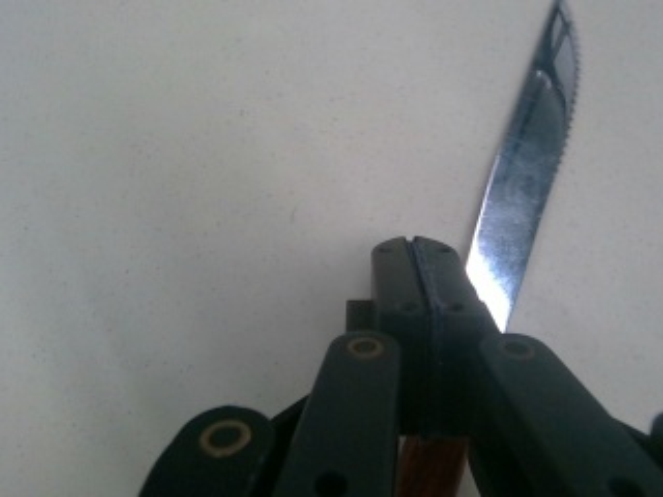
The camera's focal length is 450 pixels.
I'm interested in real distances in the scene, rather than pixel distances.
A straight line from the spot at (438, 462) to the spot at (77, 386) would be 94 millimetres long.
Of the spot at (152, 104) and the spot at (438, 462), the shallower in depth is the spot at (438, 462).
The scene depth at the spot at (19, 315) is 128 millimetres.
